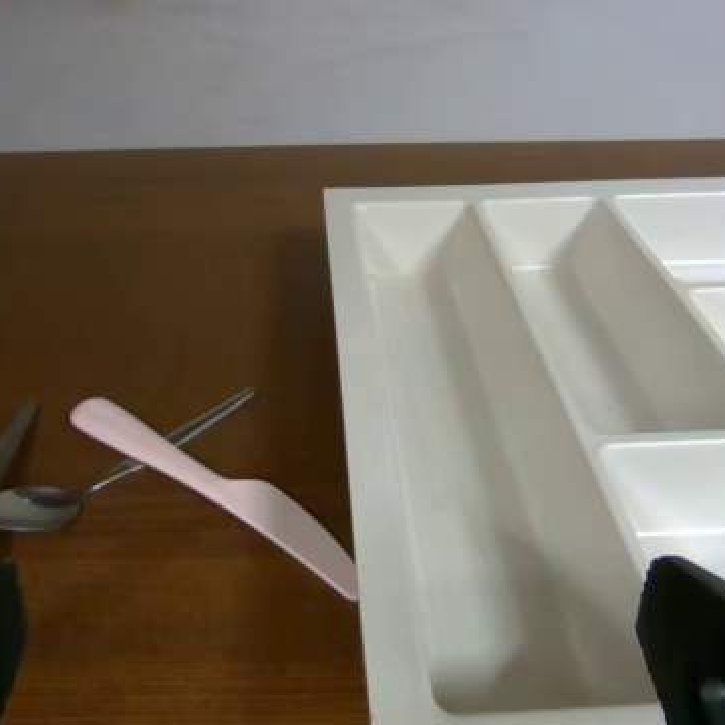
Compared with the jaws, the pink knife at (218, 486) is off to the left.
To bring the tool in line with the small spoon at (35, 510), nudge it left.
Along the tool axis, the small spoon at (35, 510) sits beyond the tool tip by 15.2 centimeters.
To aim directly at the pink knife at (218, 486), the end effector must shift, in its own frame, down.
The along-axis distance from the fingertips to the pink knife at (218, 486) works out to 17.2 centimeters.
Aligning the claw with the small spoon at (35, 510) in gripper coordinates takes 12.9 centimeters to the left and 10.7 centimeters down.
